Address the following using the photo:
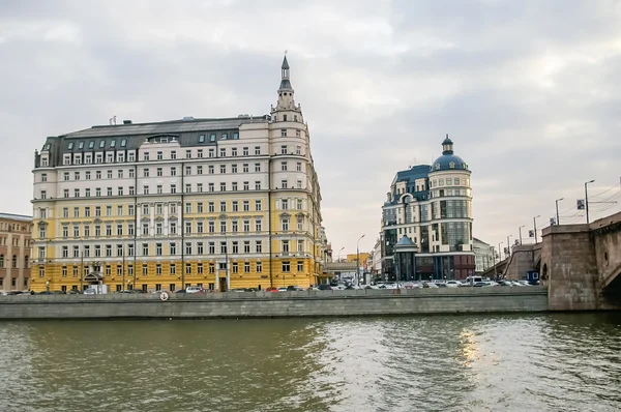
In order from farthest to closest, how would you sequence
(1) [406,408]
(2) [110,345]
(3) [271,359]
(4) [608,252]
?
(4) [608,252], (2) [110,345], (3) [271,359], (1) [406,408]

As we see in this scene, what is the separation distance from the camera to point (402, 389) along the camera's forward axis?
1112 inches

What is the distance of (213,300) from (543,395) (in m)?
48.1

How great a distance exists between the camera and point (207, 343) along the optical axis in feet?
152

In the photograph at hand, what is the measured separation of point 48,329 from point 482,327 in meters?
43.1

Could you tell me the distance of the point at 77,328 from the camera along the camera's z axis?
61781mm

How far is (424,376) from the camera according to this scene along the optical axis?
31.1 metres

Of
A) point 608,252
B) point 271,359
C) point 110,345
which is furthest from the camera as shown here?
point 608,252

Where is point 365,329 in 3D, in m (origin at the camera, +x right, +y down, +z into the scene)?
(4.99, 11.14, 53.59)

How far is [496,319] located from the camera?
60188mm

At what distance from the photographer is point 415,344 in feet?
141

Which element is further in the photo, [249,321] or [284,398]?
[249,321]

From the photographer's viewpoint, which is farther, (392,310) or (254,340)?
(392,310)

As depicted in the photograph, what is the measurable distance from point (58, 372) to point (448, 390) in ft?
73.1

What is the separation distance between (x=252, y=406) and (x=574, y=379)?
1622 cm

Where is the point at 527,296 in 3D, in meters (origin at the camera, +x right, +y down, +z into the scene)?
(23.94, 10.00, 65.69)

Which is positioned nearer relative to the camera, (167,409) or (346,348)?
(167,409)

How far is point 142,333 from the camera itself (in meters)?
55.1

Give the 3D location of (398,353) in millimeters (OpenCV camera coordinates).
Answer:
(5774, 9623, 38812)

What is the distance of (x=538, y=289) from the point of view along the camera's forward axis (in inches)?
2584

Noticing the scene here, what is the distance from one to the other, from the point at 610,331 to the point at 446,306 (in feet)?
71.1

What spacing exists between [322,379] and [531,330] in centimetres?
2510

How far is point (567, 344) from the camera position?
133ft
